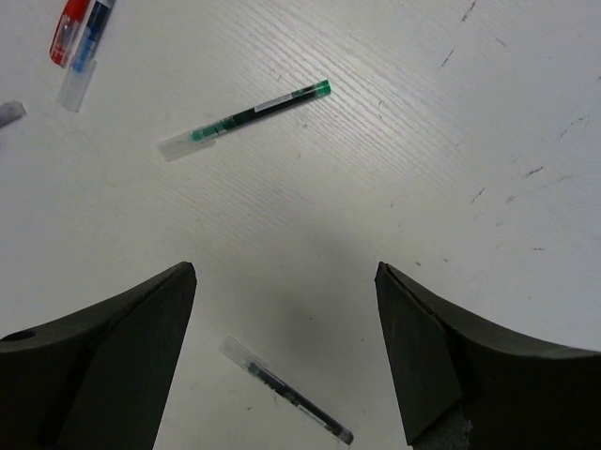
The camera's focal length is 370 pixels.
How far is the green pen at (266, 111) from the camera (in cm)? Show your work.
True size ≈ 14.1 cm
Edges: (161, 153), (329, 86)
Size in pixels = √((329 - 161)² + (153 - 86)²) = 181 px
Distance from the camera = focal length · true size / size in pixels = 370 · 14.1 / 181 = 28.8 cm
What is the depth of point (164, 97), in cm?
28.9
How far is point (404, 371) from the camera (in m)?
0.112
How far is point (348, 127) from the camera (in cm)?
28.1
